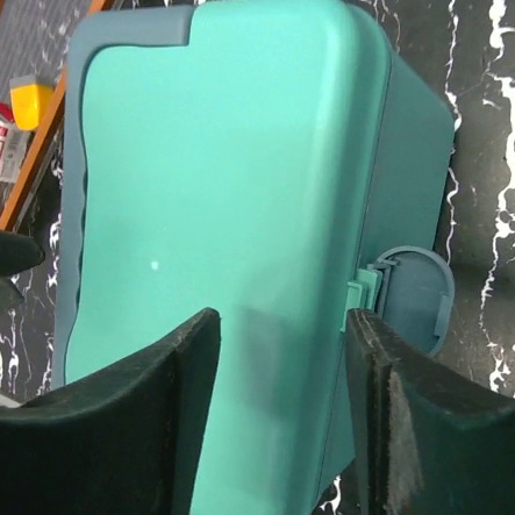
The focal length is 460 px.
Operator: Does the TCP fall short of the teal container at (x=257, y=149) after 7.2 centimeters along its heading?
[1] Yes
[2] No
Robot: 2
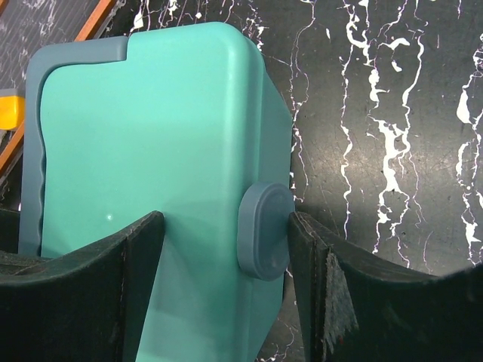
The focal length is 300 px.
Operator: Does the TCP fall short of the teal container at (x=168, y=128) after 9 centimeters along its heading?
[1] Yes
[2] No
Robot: 2
